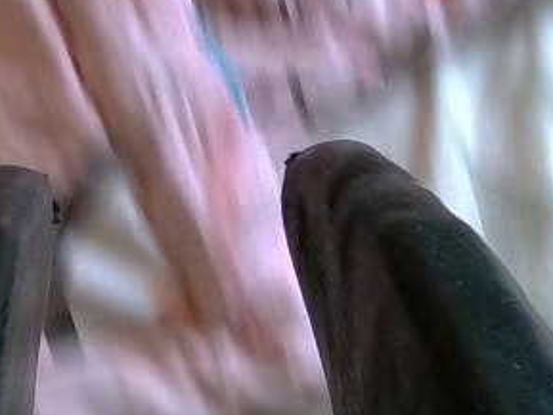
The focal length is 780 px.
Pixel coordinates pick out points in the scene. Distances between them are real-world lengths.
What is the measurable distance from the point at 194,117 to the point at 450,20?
14.4 cm

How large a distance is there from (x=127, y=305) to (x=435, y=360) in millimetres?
212

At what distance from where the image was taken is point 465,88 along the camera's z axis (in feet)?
1.115

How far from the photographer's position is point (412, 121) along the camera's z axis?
0.335m

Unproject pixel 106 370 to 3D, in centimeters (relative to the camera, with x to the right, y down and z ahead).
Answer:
(-6.0, 5.7, 26.9)

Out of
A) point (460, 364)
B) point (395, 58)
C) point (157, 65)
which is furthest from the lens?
point (395, 58)

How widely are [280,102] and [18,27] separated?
0.316 ft

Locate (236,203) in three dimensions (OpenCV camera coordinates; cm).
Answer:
(-1.4, -0.1, 26.1)

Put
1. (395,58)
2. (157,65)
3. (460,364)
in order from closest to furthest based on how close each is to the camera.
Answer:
(460,364) → (157,65) → (395,58)

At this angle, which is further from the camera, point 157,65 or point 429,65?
point 429,65

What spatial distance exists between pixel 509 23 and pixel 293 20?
0.122m

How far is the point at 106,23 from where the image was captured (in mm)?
251

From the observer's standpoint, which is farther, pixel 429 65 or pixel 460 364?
pixel 429 65

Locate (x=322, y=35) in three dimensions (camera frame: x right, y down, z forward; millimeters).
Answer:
(16, -63, 283)

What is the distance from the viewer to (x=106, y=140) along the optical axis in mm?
254

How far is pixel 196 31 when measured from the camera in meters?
0.249

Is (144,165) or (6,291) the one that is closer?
(6,291)

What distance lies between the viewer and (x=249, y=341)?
0.283 metres

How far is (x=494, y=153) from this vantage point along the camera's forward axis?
33.3 centimetres

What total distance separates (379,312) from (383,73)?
0.865 ft

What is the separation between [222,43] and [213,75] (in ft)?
0.041

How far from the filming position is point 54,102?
25.5 centimetres

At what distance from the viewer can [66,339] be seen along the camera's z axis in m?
0.264
